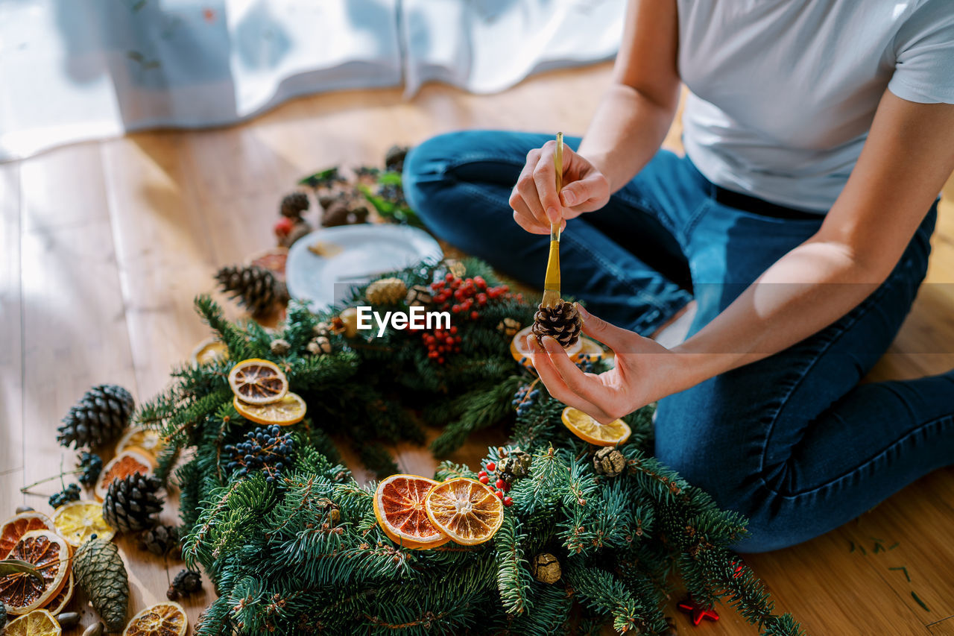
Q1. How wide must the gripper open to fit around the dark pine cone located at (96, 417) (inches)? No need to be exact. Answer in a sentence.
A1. That'd be about 2 inches.

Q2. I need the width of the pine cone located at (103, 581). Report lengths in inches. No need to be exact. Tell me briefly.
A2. Just about 2 inches.

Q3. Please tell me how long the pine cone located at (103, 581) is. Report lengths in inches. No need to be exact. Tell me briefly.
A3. Roughly 4 inches.

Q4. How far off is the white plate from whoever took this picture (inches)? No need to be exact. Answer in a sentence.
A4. The white plate sits about 55 inches away.

